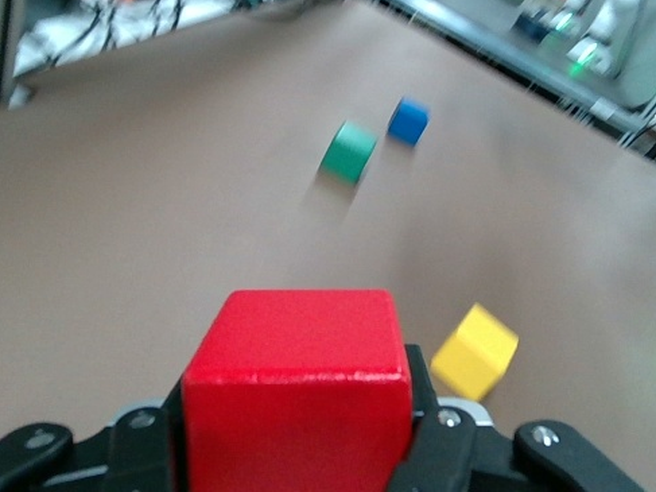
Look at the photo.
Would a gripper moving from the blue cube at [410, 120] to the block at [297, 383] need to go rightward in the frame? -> no
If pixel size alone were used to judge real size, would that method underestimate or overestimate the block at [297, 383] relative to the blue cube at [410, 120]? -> overestimate
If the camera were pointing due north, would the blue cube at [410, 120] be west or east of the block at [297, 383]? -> east
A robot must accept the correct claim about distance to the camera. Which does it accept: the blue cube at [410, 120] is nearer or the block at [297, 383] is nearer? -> the block is nearer
